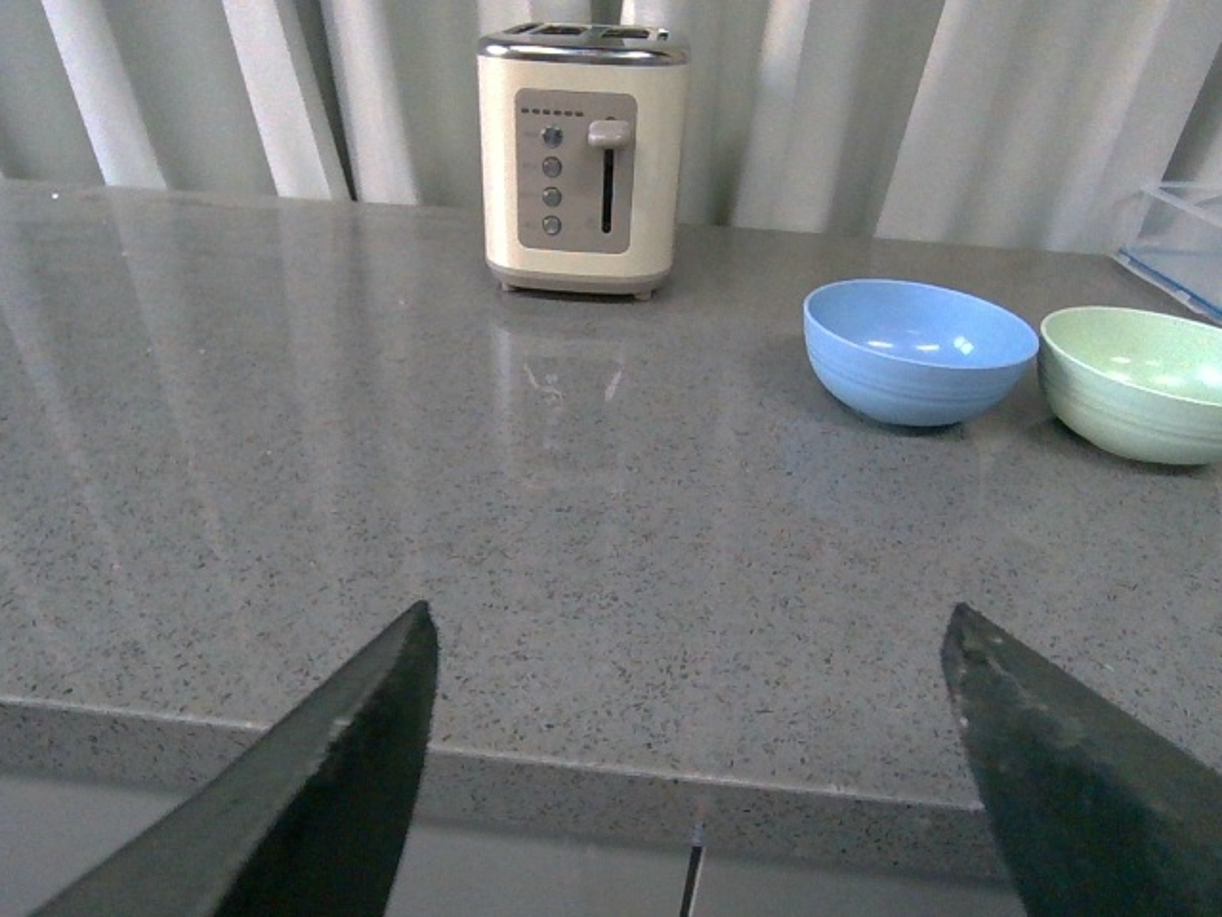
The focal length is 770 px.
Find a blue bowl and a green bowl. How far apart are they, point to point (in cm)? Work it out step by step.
Blue bowl: at (884, 373), depth ≈ 40.7 cm
Green bowl: at (1152, 415), depth ≈ 39.0 cm
Difference across the image ≈ 13.5 cm
Depth difference = 40.7 − 39.0 = 1.7 cm
Distance = √(difference across the image² + depth difference²) = √(13.5² + 1.7²) = 13.6 cm
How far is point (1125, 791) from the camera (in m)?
0.07
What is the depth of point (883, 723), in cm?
27.1
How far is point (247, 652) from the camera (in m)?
0.29
